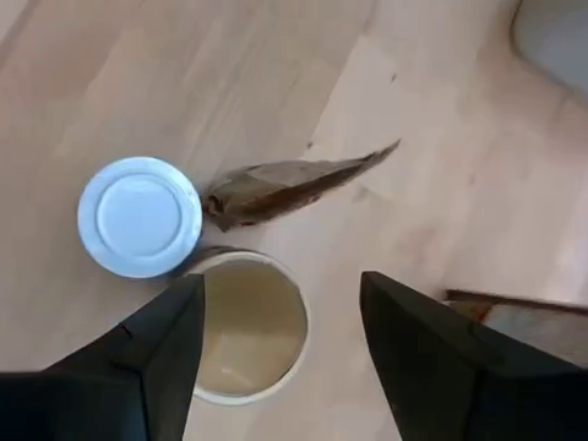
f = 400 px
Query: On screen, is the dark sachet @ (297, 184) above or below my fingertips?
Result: Above
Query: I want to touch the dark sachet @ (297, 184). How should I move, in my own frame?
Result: 1.1 centimetres to the right; 1.3 centimetres up; 6.1 centimetres forward
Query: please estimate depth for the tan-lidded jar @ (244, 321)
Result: ~15.2 centimetres
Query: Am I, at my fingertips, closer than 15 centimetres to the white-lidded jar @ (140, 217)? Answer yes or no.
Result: Yes
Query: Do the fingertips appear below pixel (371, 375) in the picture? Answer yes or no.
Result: No
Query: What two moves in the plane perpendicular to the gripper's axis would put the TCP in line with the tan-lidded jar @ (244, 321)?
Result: 1.1 centimetres to the left; 3.4 centimetres down
